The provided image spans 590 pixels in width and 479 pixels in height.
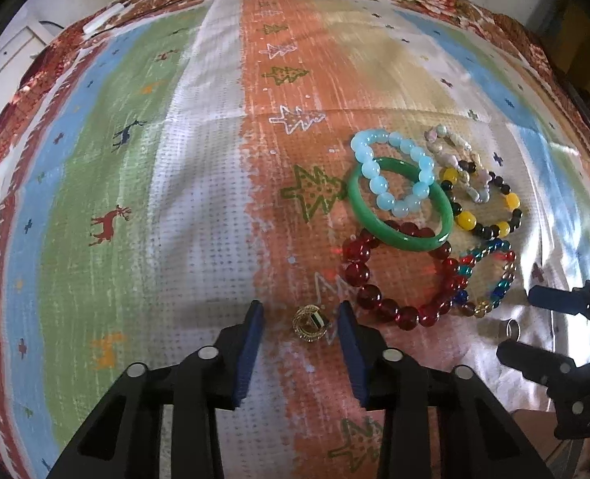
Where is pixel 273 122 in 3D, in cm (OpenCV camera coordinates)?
(-1.6, -8.7, 16.8)

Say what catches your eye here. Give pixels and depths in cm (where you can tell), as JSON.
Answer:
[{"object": "small gold ring", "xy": [311, 327]}, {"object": "striped cloth", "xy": [200, 209], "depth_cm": 13.7}, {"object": "red bead bracelet", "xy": [400, 281]}]

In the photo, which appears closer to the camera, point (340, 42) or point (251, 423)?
point (251, 423)

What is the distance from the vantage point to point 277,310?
120mm

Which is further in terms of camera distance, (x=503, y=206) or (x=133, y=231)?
(x=503, y=206)

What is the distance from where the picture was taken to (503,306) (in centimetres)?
12.4

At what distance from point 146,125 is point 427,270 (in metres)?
0.237

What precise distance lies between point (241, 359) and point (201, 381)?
0.018m

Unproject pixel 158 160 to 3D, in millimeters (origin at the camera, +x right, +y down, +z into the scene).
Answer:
(-97, -57, 149)

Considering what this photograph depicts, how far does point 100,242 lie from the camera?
0.414 ft

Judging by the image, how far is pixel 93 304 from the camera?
0.367ft

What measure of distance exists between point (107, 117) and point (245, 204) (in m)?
0.193

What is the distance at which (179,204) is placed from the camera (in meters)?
0.137

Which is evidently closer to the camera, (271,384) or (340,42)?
(271,384)

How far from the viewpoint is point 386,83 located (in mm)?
194

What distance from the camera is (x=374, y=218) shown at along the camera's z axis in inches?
5.08

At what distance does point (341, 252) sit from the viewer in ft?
0.440

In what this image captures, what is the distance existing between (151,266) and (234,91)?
15.7 centimetres
